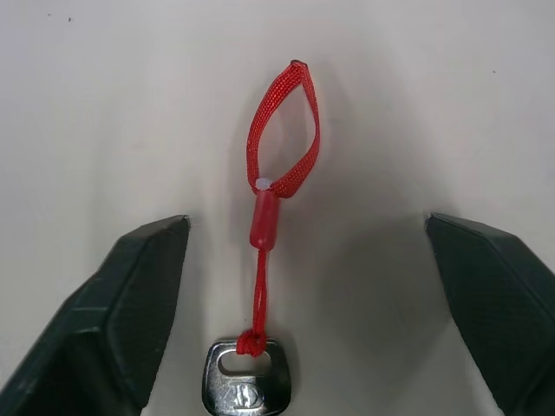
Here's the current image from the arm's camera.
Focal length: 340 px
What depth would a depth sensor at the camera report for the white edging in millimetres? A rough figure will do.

not found

Find the silver key and give the pixel.

(247, 385)

what depth is the red keychain at
I need it in millimetres. A rough figure will do.

111

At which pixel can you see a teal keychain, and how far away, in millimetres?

no teal keychain in this image

